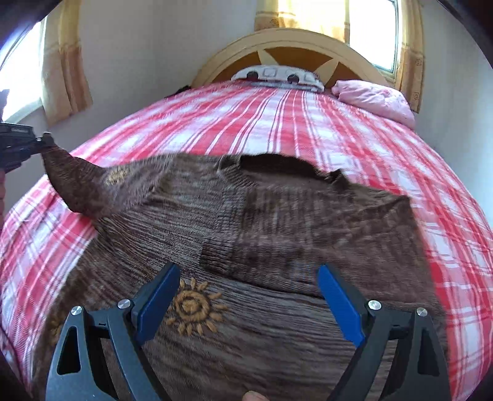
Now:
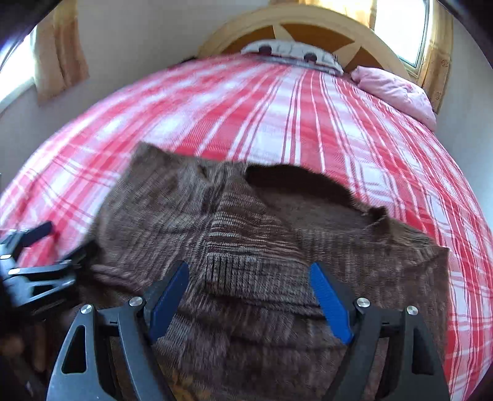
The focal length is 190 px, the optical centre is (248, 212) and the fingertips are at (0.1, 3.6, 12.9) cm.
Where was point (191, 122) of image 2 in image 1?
[197, 136]
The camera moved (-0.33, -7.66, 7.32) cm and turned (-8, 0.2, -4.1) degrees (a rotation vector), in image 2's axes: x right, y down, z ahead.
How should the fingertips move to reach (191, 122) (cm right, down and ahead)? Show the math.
In image 1: (197, 136)
Lens distortion: noticeable, but triangulation still works here
Corrected for the turn = (197, 136) rotated by (8, -0.2, 4.1) degrees = (200, 99)
Shift in y = 99 - 122 = -23 px
Pixels from centre = 99 - 212 = -113 px
Depth = (focal length * move down - pixels from centre * move ahead) / shift = (190 * (-7.66) - (-113) * 7.32) / (-23) = (-1455.4 - (-827.16)) / (-23) = -628.24 / (-23) = 27.3 cm
Right of the camera: about -9.1 cm
Down from the camera: about -14.5 cm
From the fingertips = (right, down, depth) - fingertips = (-9.1, -14.5, 27.3) - (0.1, 3.6, 12.9) = (-9.2, -18.1, 14.4) cm
Would closing now pinch that exact spot? no
